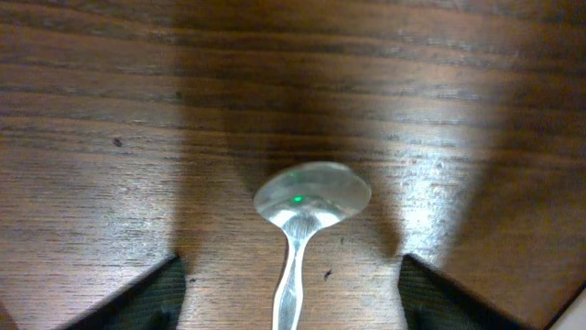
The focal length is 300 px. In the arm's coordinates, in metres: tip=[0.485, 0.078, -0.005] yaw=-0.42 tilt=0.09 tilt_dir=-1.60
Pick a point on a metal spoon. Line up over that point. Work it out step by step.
Metal spoon: at (316, 193)
Going straight down, the gripper lands at: (290, 262)
Error right in the image: about 0.007 m
Error up in the image: about 0.031 m
Image right, in the arm's axes = (cos(yaw), sin(yaw)) = (cos(-0.42), sin(-0.42)) = (0.913, -0.408)
Image up, in the arm's axes = (-sin(yaw), cos(yaw)) = (0.408, 0.913)
Move = error right * image right + error up * image up = 0.007 * (0.913, -0.408) + 0.031 * (0.408, 0.913) = (0.019, 0.025) m
New position = tip + move = (0.485, 0.078) + (0.019, 0.025) = (0.504, 0.103) m
Length of the move = sqrt(0.019^2 + 0.025^2) = 0.031 m
Already lined up (within 0.02 m)? 0.031 >= 0.02, so no
